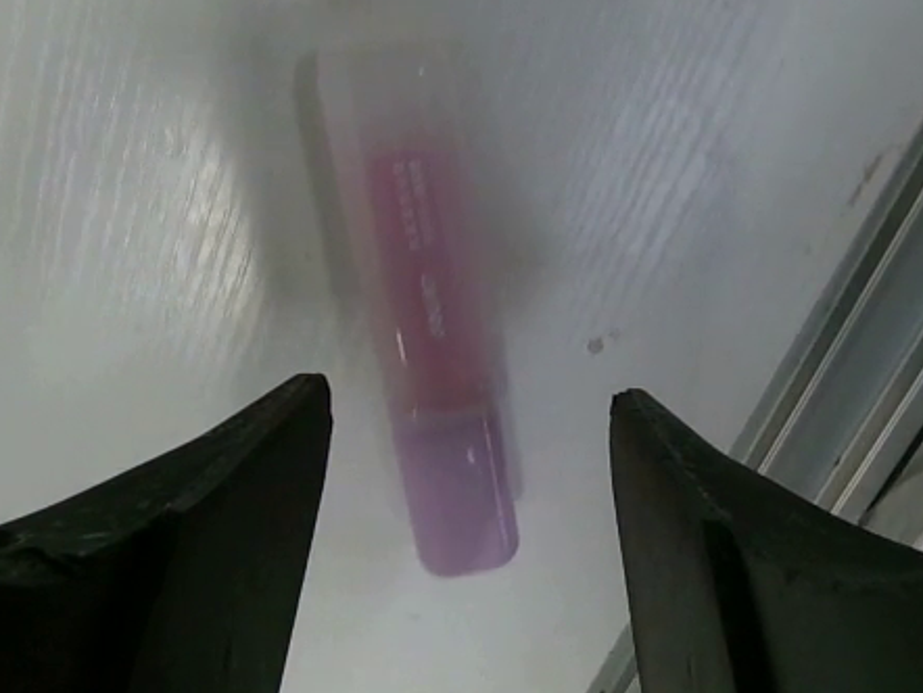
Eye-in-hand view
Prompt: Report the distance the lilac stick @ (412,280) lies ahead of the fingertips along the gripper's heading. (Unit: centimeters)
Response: 3.1 cm

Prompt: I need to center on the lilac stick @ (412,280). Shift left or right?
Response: left

